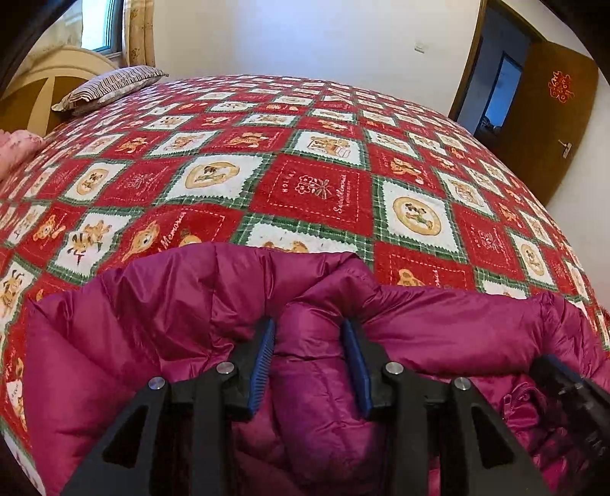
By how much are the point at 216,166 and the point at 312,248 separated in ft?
0.443

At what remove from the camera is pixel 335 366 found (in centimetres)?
8.7

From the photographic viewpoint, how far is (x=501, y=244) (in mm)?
194

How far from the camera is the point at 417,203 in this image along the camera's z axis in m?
0.202

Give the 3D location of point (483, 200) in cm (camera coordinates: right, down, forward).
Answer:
(24.6, -8.7, 25.2)

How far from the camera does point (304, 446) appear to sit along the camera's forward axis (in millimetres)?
63

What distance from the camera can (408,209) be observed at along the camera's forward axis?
192mm

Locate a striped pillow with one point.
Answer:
(111, 86)

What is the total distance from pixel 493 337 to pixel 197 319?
0.152 meters

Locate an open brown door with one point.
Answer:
(549,122)

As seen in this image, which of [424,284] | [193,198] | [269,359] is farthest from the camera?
[193,198]

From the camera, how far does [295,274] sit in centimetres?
11.2

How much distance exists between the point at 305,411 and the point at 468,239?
0.672ft

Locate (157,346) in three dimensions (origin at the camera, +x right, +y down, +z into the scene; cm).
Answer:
(-7.0, 3.9, 8.9)

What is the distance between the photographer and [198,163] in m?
0.206

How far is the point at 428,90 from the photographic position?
52.81 inches

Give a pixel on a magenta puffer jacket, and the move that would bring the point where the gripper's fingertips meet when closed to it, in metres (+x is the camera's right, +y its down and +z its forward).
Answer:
(160,305), offset (-0.065, -0.016, -0.041)

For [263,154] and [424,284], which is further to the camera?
[263,154]

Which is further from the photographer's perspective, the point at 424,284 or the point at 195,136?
the point at 195,136

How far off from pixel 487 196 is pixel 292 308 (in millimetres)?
345
